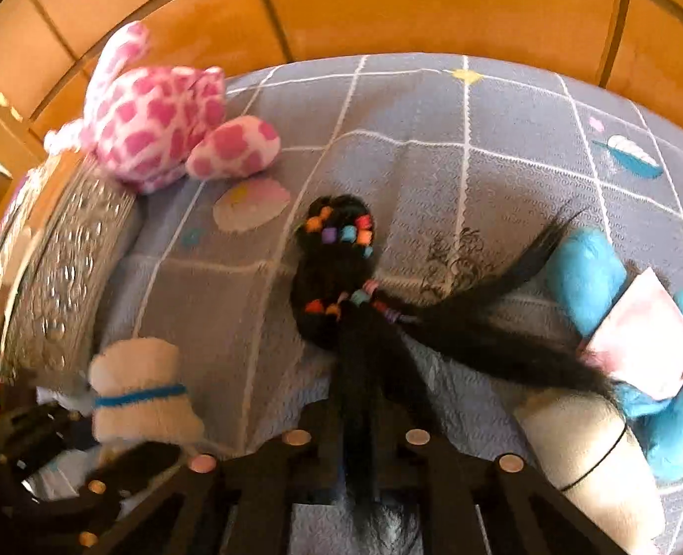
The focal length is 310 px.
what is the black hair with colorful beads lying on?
It's lying on the grey-blue cloth with white grid lines.

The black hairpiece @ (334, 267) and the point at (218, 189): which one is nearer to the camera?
black hairpiece @ (334, 267)

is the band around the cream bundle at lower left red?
No, the band around that bundle is blue.

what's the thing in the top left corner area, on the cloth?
pink spotted plush toy

